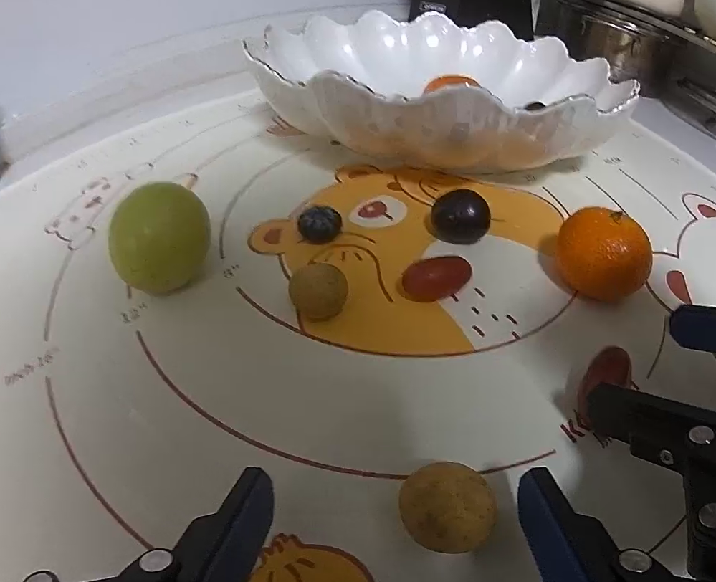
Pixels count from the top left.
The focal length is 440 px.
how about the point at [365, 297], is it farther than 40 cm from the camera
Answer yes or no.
no
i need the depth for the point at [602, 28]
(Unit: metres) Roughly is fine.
approx. 0.45 m
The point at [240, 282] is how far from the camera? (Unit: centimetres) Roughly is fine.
approx. 20 cm
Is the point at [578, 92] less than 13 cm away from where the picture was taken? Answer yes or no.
no
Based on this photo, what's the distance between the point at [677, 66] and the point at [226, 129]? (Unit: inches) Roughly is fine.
approx. 27 in
